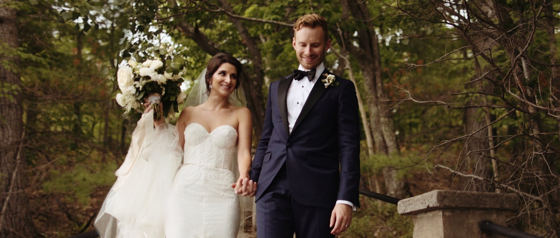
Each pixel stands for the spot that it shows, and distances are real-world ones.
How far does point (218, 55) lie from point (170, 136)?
756 millimetres

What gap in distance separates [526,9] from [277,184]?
2441mm

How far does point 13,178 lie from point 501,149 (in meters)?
8.80

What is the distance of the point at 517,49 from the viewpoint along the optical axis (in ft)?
11.4

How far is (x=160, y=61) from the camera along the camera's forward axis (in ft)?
12.8

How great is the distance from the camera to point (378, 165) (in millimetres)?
7328

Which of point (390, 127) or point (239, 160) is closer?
point (239, 160)

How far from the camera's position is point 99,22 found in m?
6.11

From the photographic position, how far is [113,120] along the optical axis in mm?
13523

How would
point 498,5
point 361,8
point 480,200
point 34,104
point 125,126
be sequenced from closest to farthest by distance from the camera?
1. point 480,200
2. point 498,5
3. point 361,8
4. point 34,104
5. point 125,126

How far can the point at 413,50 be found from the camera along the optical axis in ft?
40.0

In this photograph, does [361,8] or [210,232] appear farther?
[361,8]

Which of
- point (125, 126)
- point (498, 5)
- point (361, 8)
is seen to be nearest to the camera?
point (498, 5)

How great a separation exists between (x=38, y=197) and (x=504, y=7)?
25.9 ft

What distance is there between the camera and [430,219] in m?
3.12

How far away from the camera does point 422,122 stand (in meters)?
12.7

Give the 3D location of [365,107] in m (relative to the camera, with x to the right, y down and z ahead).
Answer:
(2.32, -0.31, 13.42)

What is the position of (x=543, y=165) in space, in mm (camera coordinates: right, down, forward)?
(1877, 335, 3506)

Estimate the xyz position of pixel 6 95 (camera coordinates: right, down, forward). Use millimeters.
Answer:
(-4099, -345, 7367)

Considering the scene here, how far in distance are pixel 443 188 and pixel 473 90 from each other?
465cm

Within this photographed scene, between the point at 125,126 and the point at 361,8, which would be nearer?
the point at 361,8

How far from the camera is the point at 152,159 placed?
3812 mm

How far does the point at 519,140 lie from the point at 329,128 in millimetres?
2795
